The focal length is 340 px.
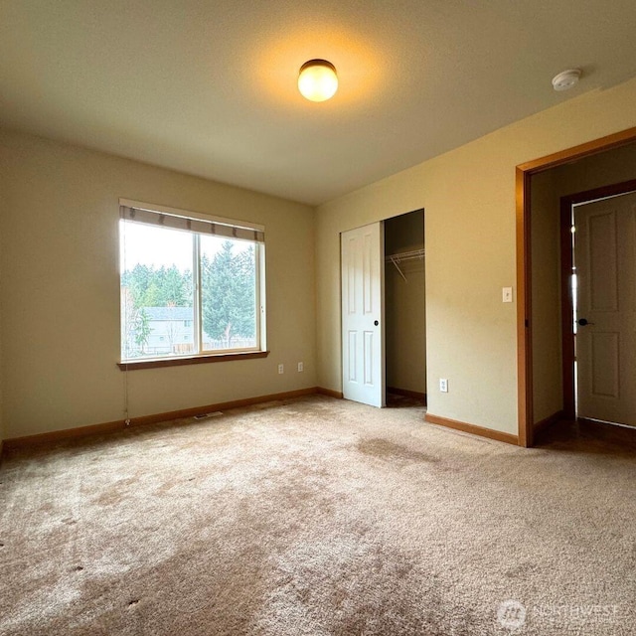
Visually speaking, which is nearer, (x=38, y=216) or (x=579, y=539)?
(x=579, y=539)

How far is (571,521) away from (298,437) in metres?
1.87

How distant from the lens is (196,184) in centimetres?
368

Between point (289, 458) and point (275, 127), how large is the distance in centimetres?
255

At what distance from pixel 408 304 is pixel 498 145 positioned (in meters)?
2.13

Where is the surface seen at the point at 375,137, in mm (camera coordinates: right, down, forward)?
(485, -1531, 2863)

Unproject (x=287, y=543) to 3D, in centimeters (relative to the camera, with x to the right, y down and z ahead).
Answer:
(-14, 101, 151)

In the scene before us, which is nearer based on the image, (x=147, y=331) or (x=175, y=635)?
(x=175, y=635)

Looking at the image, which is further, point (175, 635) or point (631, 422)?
point (631, 422)

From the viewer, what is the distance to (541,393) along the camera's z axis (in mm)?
3117

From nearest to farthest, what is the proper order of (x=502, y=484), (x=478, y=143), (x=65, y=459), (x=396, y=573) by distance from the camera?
1. (x=396, y=573)
2. (x=502, y=484)
3. (x=65, y=459)
4. (x=478, y=143)

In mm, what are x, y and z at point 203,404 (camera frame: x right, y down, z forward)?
(-1254, 950, 3686)

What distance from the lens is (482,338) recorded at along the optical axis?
2.90 m

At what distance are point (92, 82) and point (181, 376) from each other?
2.53 meters

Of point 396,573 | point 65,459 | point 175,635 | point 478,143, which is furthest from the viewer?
point 478,143

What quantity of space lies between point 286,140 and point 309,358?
2712 mm

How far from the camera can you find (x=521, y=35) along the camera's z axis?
181cm

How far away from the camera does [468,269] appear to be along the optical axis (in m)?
3.01

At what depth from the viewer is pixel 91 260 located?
306 centimetres

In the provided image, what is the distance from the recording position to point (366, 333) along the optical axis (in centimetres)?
403

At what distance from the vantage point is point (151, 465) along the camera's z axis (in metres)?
2.36

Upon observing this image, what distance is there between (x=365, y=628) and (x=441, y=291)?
2.68 m

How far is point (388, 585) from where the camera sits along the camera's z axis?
126 cm
